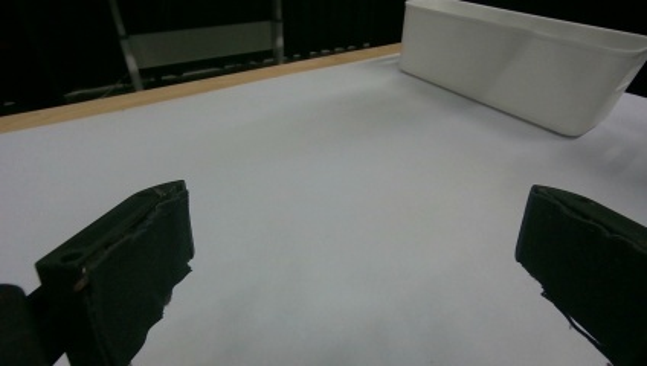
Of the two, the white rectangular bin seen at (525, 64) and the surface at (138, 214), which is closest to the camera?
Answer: The surface at (138, 214).
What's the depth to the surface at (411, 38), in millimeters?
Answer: About 466 millimeters.
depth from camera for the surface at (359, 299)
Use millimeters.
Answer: About 195 millimeters.
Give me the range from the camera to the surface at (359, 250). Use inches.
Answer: About 8.8 inches.
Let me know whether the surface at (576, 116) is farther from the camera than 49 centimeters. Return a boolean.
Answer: False
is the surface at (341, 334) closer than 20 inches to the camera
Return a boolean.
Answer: True
